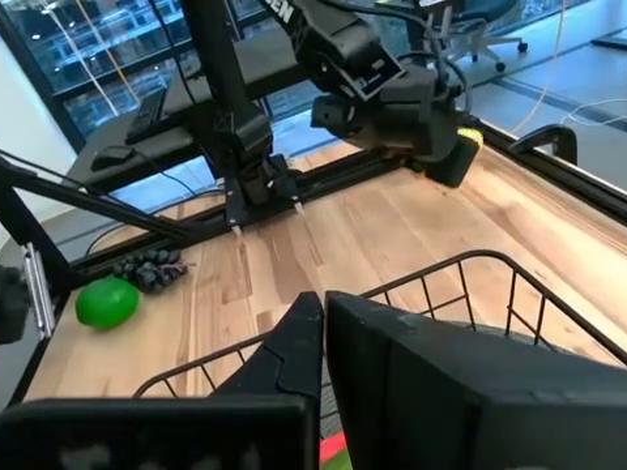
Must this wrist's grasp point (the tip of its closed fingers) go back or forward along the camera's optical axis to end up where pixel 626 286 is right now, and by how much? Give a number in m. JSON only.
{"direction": "forward", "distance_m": 0.293}

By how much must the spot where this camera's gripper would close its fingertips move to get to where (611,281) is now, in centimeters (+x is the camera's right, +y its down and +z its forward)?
(27.5, 2.5, 30.2)

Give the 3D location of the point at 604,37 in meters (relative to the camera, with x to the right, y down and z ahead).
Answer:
(2.043, -1.398, 3.104)

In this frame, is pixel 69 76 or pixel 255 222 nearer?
pixel 255 222

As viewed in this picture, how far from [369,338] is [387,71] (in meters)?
0.422

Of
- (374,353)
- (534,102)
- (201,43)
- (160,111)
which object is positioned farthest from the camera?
(534,102)

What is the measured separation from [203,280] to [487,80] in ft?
10.150

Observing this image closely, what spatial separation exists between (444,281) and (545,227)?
0.135 metres

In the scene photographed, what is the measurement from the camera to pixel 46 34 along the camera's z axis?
2.974m

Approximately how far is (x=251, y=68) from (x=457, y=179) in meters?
0.701

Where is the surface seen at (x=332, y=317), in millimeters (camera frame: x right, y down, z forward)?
(4, 17, 86)

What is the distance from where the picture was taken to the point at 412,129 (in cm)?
44.3

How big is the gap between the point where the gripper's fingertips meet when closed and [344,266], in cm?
43.0

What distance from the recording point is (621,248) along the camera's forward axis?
1.443ft

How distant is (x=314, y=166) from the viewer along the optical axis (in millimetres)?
794

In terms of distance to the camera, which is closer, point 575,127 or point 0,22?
point 575,127

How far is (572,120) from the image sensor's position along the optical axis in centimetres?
235.9

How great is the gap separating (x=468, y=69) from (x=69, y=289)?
11.140 feet

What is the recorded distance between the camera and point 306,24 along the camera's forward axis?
17.38 inches

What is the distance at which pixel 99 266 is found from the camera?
698mm

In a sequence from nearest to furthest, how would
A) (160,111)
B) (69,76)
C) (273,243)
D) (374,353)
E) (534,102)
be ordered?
(374,353), (273,243), (160,111), (534,102), (69,76)

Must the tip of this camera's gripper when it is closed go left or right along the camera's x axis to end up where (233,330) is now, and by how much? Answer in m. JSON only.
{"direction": "left", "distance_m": 0.099}

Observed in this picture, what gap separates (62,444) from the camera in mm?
34

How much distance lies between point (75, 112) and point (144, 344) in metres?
3.413

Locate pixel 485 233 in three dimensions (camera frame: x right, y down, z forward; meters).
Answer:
(0.202, -0.002, 0.514)

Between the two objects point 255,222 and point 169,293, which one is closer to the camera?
point 169,293

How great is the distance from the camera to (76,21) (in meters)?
2.968
